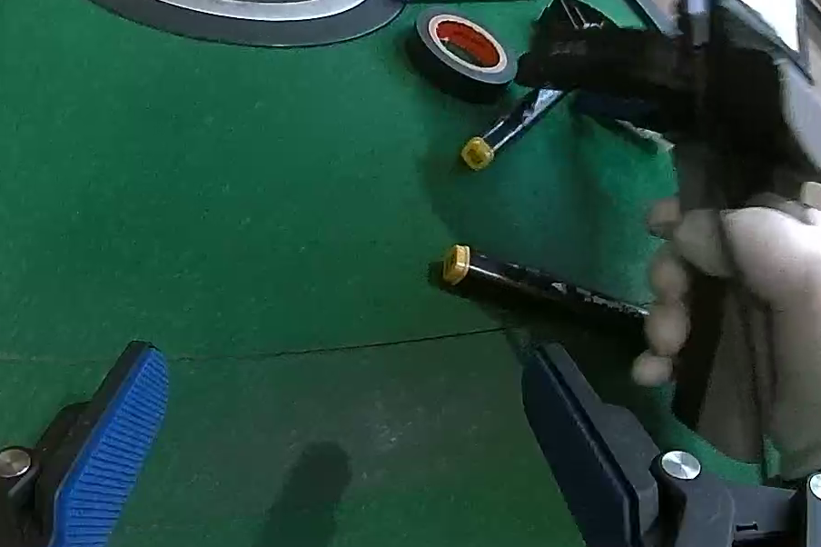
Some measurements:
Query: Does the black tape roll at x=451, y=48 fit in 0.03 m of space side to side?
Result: No.
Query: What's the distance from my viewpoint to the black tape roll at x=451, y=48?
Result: Approximately 11.5 in.
